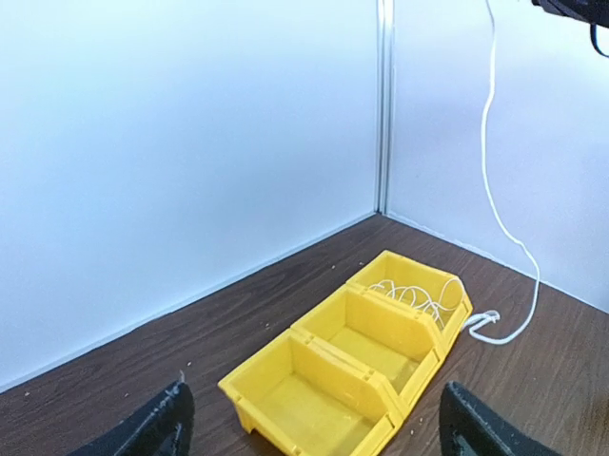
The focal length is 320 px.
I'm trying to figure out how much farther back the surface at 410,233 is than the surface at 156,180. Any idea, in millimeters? roughly 291 mm
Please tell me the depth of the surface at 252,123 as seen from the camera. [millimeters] roughly 561 mm
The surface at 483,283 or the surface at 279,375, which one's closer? the surface at 279,375
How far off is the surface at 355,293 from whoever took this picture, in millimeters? roughly 458 mm
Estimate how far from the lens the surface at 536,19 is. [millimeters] roughly 419 mm
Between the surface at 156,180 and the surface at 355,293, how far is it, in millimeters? roughly 363 mm
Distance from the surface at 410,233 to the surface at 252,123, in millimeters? roughly 456 mm
